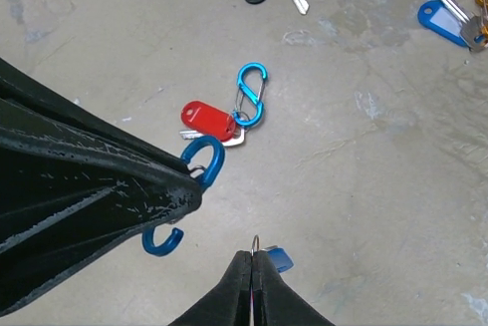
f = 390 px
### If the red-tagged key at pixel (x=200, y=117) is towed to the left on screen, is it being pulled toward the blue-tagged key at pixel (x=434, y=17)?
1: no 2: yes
1: no

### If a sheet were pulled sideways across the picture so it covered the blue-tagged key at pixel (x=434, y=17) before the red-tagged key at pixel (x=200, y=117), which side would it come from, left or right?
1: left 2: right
2: right

